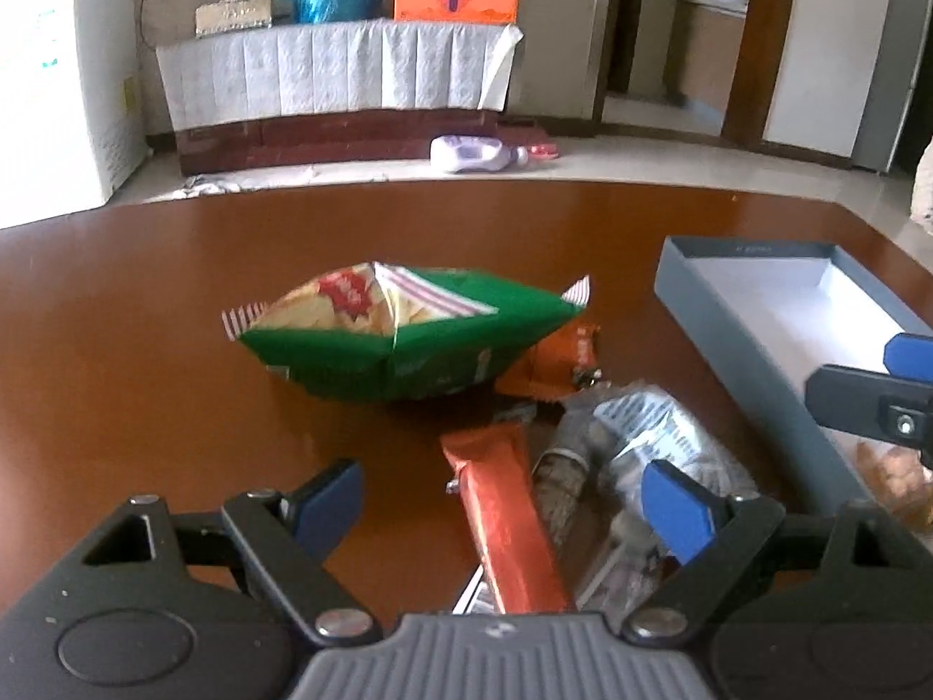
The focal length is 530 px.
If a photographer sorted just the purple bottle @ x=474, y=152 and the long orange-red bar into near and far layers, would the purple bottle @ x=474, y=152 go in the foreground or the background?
the background
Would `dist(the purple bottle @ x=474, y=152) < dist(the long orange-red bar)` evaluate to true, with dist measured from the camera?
no
